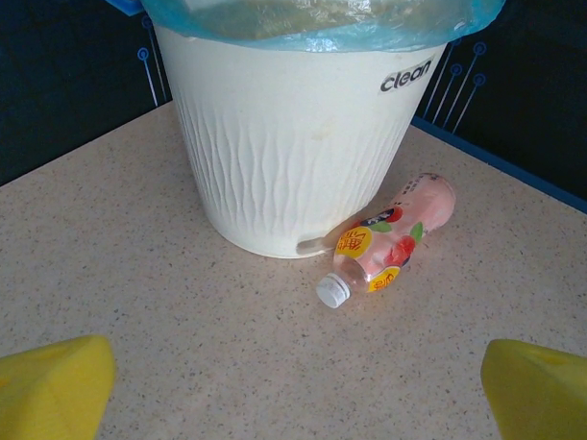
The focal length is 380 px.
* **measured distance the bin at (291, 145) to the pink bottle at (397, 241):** 16.2 cm
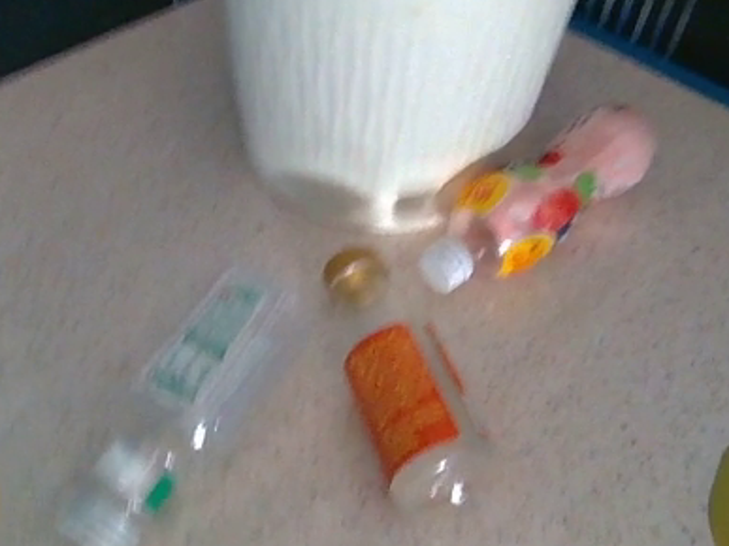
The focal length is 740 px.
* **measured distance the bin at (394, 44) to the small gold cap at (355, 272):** 13.9 cm
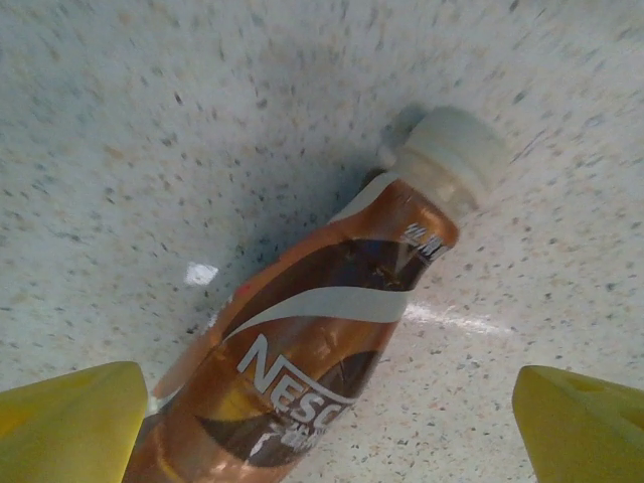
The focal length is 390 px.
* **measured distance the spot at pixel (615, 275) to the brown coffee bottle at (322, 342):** 14.1 cm
